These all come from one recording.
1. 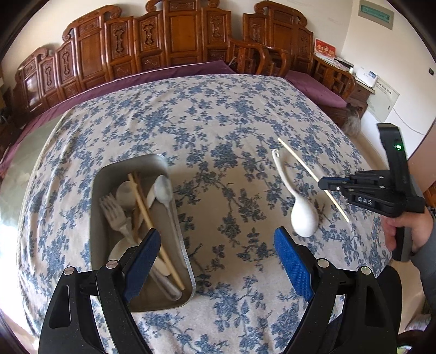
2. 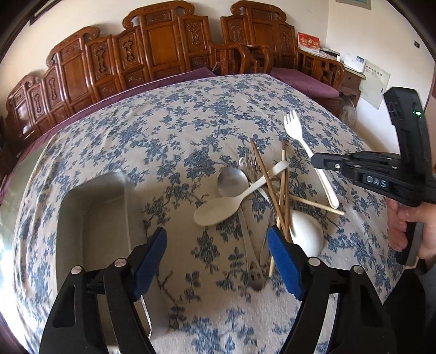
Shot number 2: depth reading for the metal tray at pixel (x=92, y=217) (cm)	20.6
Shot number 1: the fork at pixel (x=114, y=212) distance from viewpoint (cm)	21.3
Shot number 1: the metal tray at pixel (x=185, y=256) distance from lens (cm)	16.4
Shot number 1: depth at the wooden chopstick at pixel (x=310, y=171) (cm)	30.2
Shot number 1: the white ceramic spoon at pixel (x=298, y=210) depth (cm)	23.5
